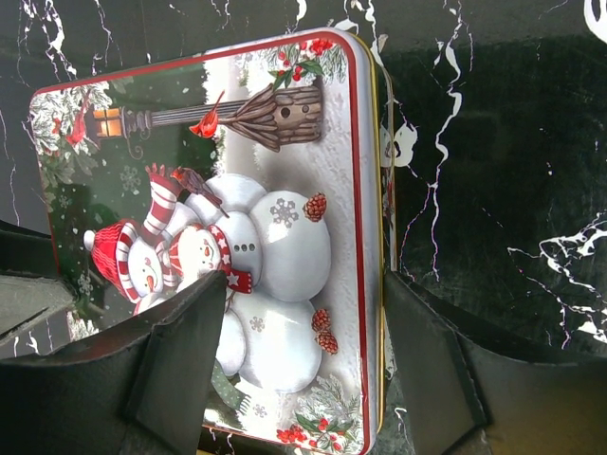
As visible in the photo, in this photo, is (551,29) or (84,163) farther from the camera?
(84,163)

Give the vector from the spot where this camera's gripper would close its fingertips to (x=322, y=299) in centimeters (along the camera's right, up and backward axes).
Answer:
(0.8, -0.5, 1.3)

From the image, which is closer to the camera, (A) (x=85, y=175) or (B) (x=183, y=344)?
(B) (x=183, y=344)

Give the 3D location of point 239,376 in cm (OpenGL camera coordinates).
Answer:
(-3.0, -6.3, -16.1)

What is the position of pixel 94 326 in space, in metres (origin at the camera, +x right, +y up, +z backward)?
(-0.110, -0.049, -0.189)

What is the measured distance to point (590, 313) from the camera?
0.167m

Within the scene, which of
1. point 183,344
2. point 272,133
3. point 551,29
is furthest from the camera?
point 551,29

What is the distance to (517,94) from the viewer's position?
15.8cm

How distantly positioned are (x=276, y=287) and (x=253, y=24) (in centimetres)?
14.1

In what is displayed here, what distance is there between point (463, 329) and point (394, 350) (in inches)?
1.95

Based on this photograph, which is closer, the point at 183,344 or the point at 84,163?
the point at 183,344

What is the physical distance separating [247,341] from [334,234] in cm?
6.2

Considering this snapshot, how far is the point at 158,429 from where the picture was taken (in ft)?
0.274

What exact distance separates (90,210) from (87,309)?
53mm

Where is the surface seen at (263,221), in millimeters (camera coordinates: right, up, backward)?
(-16, 4, -137)

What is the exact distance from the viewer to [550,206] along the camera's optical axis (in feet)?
0.535

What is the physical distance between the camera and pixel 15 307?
181mm

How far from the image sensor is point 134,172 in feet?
0.515

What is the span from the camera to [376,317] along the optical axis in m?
0.138

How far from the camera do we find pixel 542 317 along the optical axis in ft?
0.573

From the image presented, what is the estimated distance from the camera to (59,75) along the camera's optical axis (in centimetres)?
25.2

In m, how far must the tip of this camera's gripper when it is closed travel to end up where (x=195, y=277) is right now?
0.044

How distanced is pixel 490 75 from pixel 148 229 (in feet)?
0.534

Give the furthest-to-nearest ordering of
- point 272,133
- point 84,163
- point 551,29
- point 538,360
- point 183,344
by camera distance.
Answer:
point 84,163 → point 551,29 → point 272,133 → point 183,344 → point 538,360

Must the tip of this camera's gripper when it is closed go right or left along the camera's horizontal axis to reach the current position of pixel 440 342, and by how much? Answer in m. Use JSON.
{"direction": "right", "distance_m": 0.032}

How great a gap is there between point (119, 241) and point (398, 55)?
0.155m

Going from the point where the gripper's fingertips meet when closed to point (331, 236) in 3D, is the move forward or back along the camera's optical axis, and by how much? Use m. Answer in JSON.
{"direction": "back", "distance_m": 0.019}
